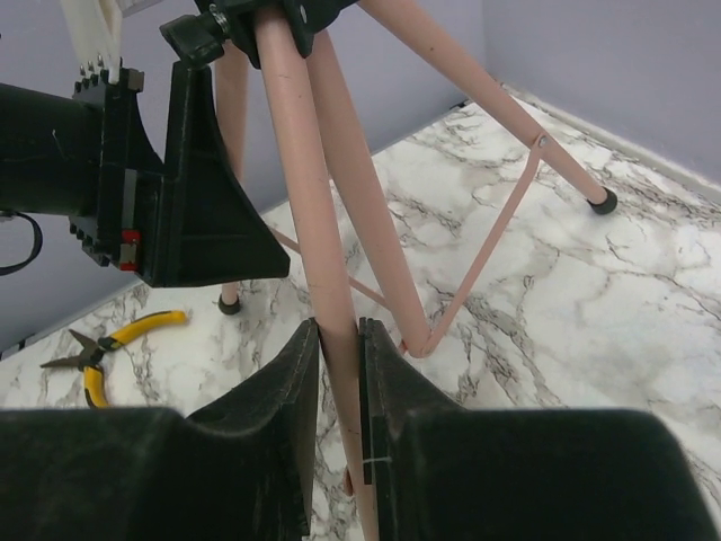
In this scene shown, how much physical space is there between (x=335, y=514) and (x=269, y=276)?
15.7 cm

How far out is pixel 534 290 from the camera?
0.339m

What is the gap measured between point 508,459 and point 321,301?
0.361 ft

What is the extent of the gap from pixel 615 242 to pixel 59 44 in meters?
0.492

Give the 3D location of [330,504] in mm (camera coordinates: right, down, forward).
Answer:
(-22, 149, 283)

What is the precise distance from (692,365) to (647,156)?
20.9 centimetres

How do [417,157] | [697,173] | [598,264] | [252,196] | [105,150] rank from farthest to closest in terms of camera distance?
[252,196], [417,157], [697,173], [598,264], [105,150]

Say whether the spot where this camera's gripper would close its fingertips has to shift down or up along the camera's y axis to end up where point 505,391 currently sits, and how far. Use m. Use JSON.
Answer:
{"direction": "down", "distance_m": 0.060}

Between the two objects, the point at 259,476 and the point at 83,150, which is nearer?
the point at 259,476

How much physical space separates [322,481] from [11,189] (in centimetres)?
23.9

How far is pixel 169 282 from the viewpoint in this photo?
0.653 feet

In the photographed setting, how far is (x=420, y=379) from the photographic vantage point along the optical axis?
0.093m

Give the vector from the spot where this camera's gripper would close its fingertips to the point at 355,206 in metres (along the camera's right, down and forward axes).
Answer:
(0.002, -0.047, 0.034)

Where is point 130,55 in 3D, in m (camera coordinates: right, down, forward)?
(-0.214, -0.199, 0.399)

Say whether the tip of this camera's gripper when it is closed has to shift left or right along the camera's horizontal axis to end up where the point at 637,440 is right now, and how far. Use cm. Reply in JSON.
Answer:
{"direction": "right", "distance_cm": 2.5}

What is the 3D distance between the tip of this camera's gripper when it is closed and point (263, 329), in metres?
0.262

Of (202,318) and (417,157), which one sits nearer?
(202,318)

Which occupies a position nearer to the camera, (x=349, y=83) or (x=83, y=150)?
(x=83, y=150)

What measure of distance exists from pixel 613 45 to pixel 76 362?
58.2cm

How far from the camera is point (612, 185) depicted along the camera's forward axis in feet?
1.252

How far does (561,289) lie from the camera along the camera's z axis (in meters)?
0.333

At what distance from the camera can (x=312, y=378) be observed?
0.103 meters

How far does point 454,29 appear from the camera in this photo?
51.9 cm

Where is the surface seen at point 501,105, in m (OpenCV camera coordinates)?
(0.072, -0.088, 0.229)

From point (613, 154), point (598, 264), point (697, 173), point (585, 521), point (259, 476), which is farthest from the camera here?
point (613, 154)

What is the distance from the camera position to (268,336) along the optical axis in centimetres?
38.8

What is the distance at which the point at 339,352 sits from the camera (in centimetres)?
14.0
